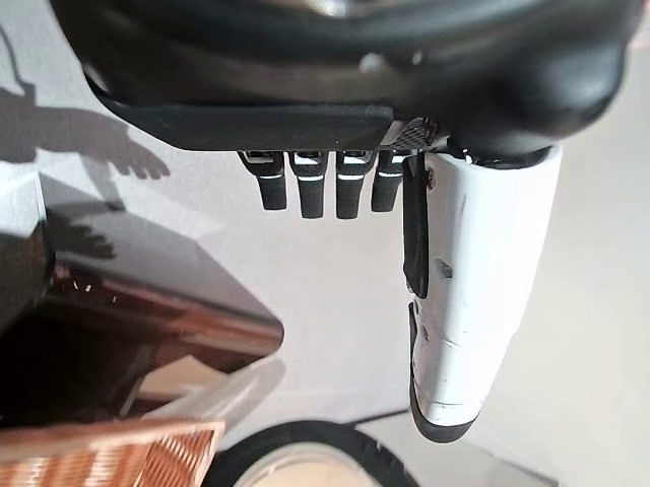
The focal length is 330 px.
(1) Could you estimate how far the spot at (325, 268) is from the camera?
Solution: About 108.4 cm.
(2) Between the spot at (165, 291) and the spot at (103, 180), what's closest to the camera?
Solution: The spot at (165, 291) is nearer the lens.
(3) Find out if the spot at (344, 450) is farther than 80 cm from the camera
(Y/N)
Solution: N
